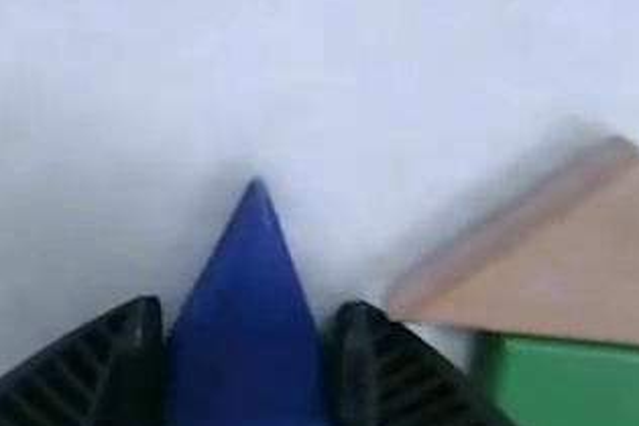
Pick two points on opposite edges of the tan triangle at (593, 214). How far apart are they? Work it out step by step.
Real size ~ 2.3 cm
Edge pixels: (581, 340), (601, 141)
Apparent size = sqrt((601 - 581)**2 + (340 - 141)**2) = 200 px
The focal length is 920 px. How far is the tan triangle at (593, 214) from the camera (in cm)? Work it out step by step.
Distance from the camera = focal length * real size / apparent size = 920 * 2.3 / 200 = 10.6 cm
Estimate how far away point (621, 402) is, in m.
0.11
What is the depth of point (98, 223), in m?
0.11
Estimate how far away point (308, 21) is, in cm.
10.0
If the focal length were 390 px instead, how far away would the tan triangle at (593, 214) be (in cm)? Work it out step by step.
Distance from the camera = focal length * real size / apparent size = 390 * 2.3 / 200 = 4.5 cm
